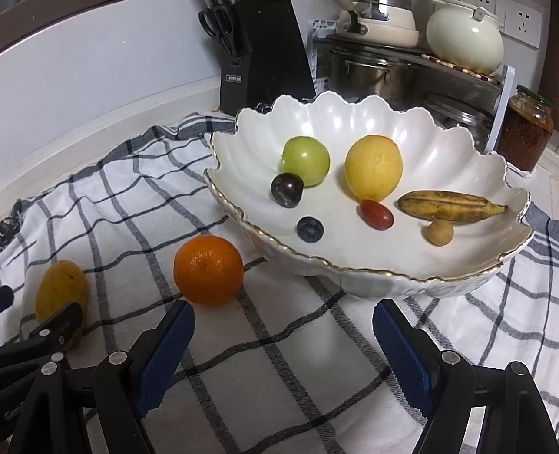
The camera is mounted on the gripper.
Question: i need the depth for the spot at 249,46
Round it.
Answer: Depth: 33 cm.

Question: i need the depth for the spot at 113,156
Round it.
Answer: Depth: 33 cm.

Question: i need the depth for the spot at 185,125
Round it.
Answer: Depth: 35 cm.

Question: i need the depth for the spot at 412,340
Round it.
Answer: Depth: 8 cm.

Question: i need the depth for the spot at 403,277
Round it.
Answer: Depth: 10 cm.

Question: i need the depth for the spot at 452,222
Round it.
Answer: Depth: 21 cm.

